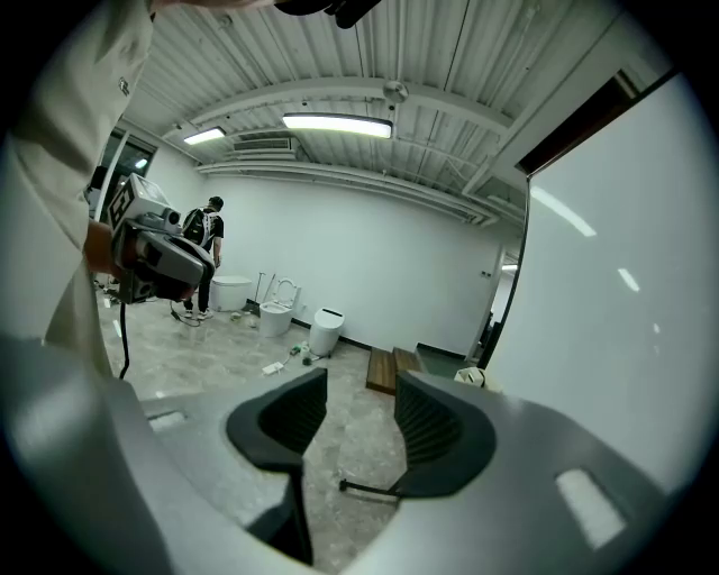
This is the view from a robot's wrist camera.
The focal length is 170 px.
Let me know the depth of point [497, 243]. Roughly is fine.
2.4 metres
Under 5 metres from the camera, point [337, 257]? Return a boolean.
true
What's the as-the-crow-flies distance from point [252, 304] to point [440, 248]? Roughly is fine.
3.5 metres
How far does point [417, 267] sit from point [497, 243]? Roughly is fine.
1.5 metres
